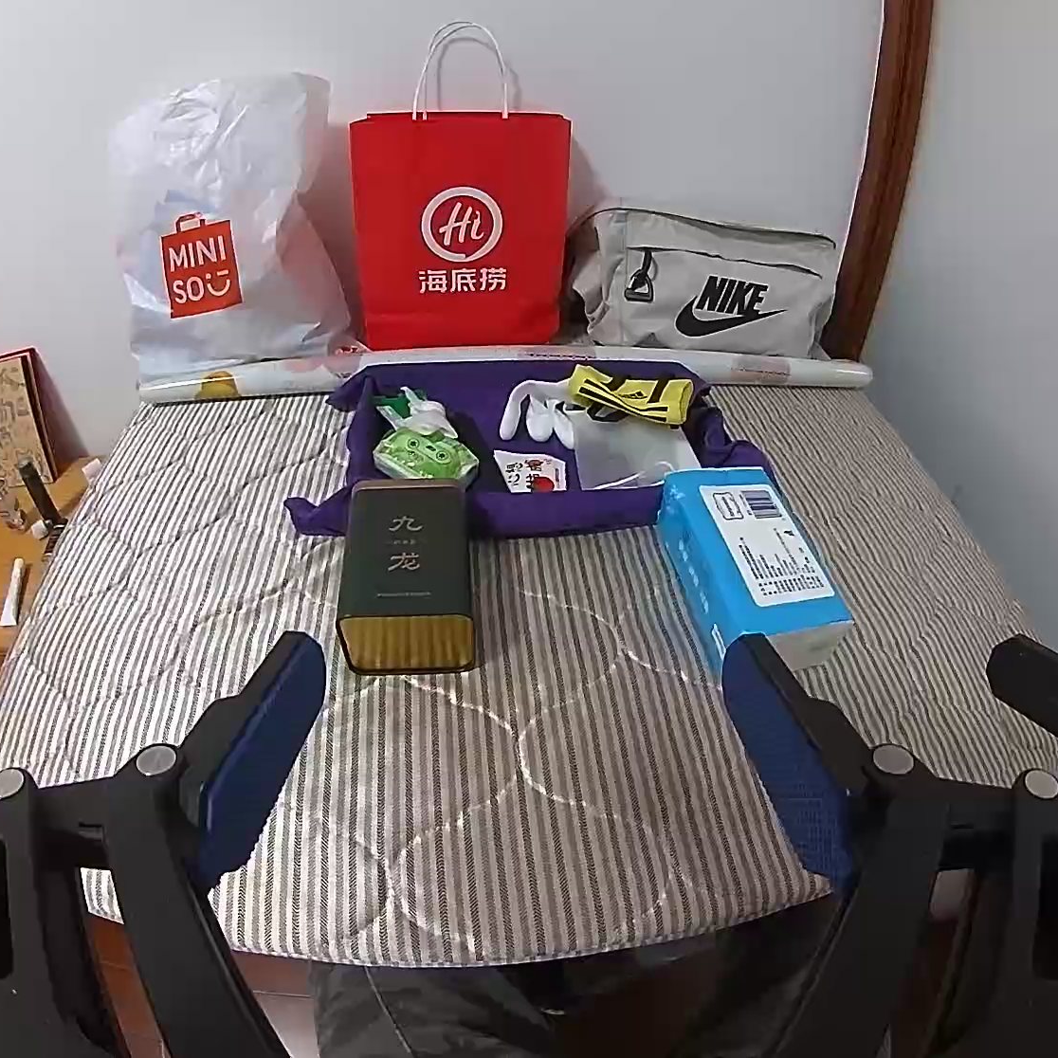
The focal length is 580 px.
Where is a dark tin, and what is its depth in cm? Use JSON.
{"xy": [404, 575], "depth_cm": 33.4}
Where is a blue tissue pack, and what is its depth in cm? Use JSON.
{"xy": [754, 567], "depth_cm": 35.8}
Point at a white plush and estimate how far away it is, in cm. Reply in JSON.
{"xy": [534, 407], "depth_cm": 54.3}
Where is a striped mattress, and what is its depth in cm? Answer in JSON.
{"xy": [534, 753], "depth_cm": 31.7}
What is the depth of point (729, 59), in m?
0.570
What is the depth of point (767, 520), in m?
0.393
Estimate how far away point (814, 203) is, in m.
0.717
